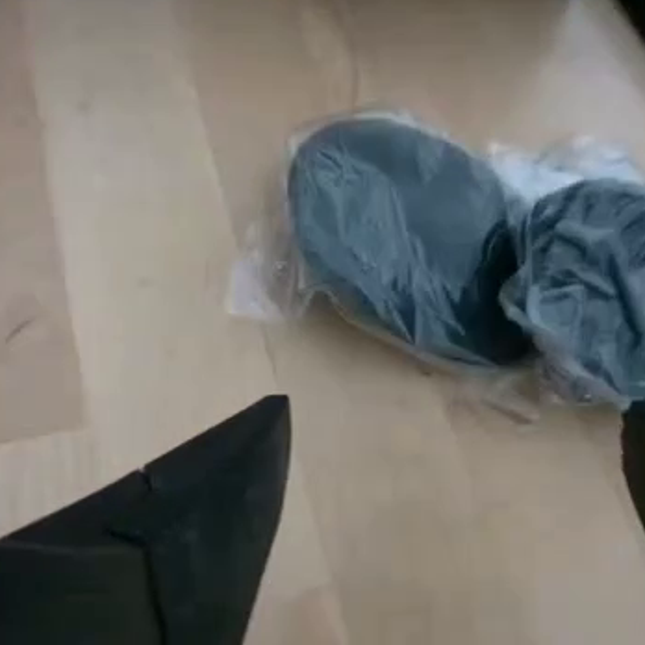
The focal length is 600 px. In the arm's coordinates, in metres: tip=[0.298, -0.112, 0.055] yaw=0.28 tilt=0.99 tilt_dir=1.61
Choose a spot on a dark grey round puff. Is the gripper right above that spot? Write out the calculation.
Dark grey round puff: pixel (397, 201)
Where the gripper would land: (356, 506)
Gap right in the picture ~ 0.003 m
Gap up in the picture ~ 0.091 m
Picture right, in the arm's axes = (cos(yaw), sin(yaw)) = (cos(0.28), sin(0.28)) = (0.961, 0.276)
Picture up, in the arm's axes = (-sin(yaw), cos(yaw)) = (-0.276, 0.961)
Move = gap right * picture right + gap up * picture up = 0.003 * (0.961, 0.276) + 0.091 * (-0.276, 0.961) = (-0.022, 0.088) m
Goal = tip + move = (0.298, -0.112) + (-0.022, 0.088) = (0.276, -0.024) m
Length of the move = sqrt((-0.022)**2 + 0.088**2) = 0.091 m
Lined up (within 0.02 m)? 0.091 >= 0.02, so no
